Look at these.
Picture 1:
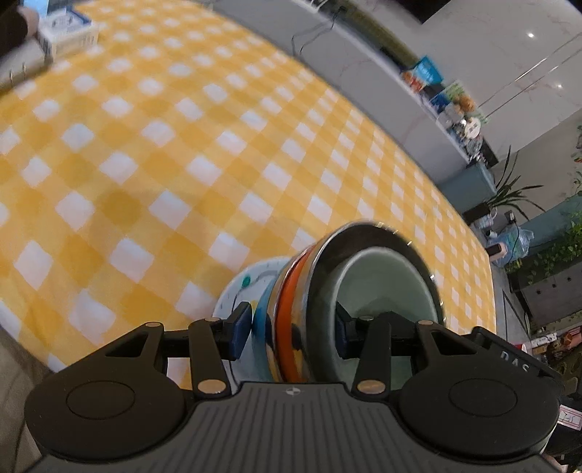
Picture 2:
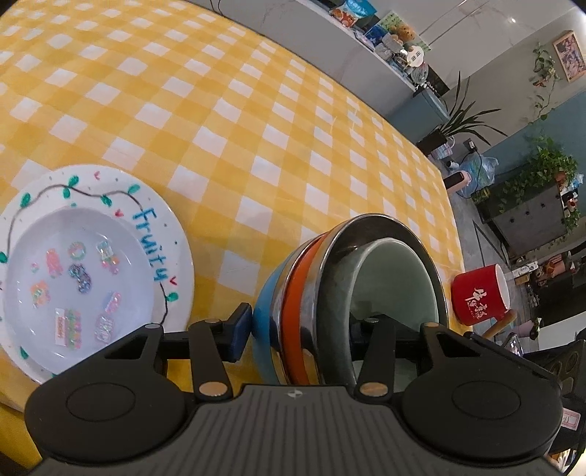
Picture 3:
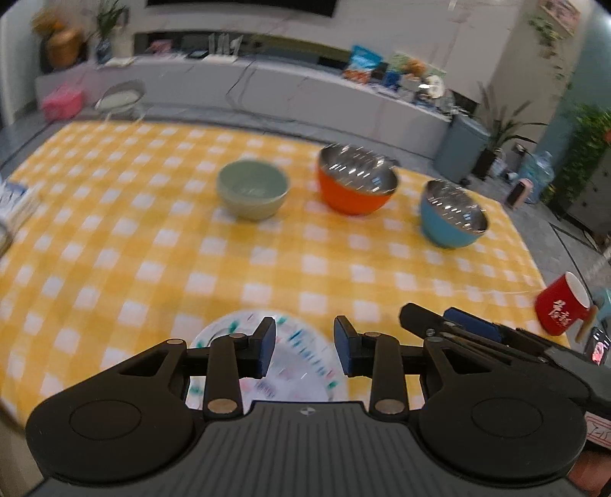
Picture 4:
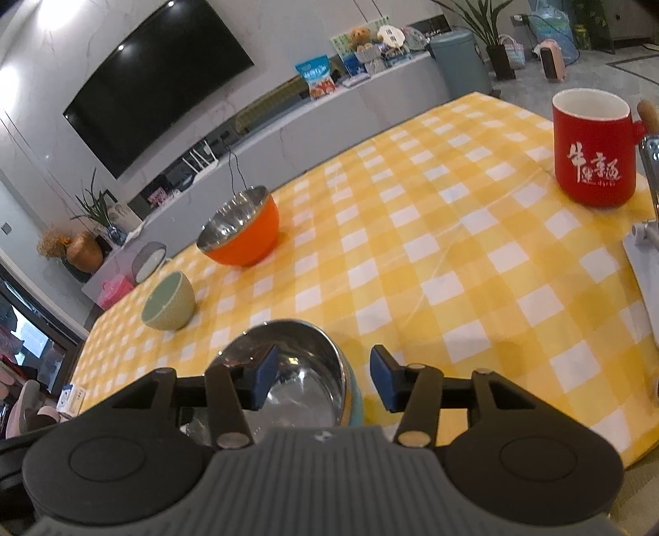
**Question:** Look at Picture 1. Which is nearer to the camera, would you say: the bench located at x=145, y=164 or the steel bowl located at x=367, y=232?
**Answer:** It looks like the steel bowl is nearer.

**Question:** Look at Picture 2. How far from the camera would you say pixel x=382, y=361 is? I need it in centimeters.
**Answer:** 7.1 centimeters.

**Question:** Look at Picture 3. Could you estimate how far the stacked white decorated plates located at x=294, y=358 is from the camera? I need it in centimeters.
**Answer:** Maybe 23.8 centimeters.

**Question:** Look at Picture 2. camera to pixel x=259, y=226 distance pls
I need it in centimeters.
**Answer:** Depth: 22.0 centimeters.

